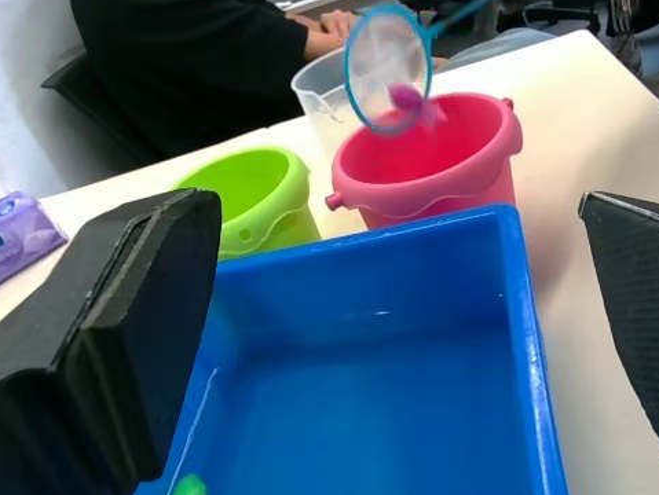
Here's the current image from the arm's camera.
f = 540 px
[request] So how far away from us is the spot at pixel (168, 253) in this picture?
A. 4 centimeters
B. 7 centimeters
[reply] B. 7 centimeters
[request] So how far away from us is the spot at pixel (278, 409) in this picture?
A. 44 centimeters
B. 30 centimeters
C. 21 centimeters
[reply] B. 30 centimeters
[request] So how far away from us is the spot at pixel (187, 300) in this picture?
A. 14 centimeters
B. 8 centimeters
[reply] B. 8 centimeters
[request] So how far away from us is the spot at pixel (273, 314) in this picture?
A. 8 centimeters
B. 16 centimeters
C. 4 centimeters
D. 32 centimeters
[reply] D. 32 centimeters
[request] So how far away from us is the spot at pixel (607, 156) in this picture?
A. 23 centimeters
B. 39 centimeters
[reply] B. 39 centimeters
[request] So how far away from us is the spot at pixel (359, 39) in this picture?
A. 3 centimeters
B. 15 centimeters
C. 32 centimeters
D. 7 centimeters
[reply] C. 32 centimeters
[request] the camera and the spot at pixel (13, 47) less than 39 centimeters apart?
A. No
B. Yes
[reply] A. No
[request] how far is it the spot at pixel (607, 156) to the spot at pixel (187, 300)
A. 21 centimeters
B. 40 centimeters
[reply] B. 40 centimeters
